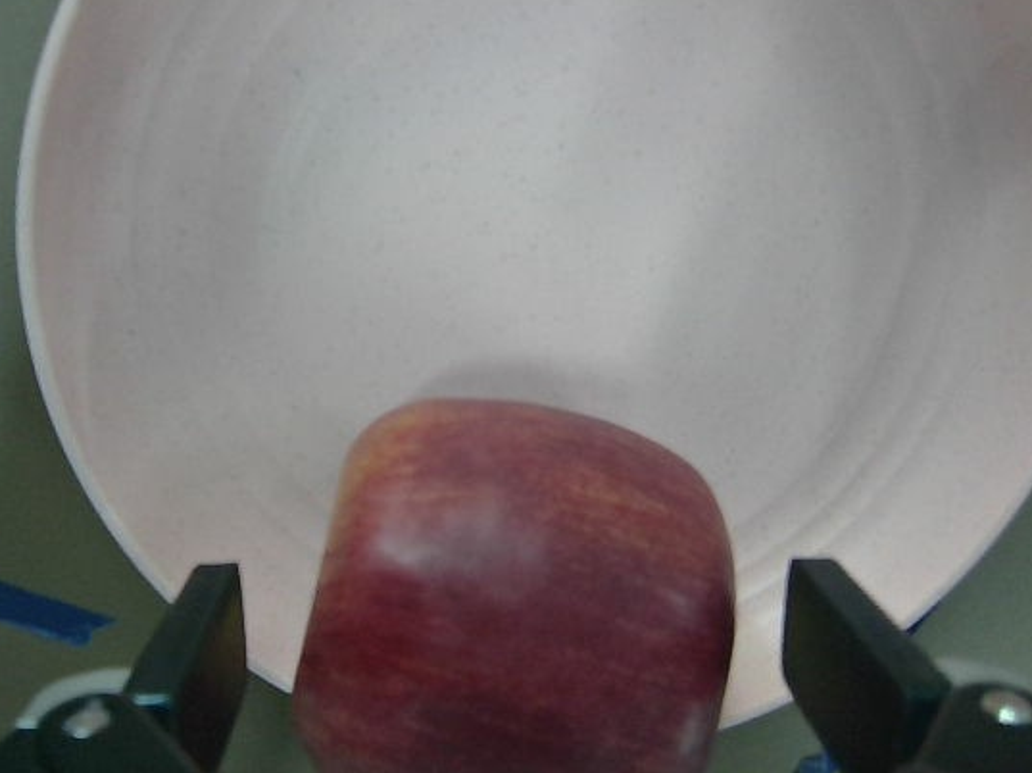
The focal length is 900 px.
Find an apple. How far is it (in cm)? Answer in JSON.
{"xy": [517, 606], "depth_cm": 13.0}
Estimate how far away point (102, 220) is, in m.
0.16
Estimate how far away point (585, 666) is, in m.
0.13
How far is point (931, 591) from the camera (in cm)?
18.0
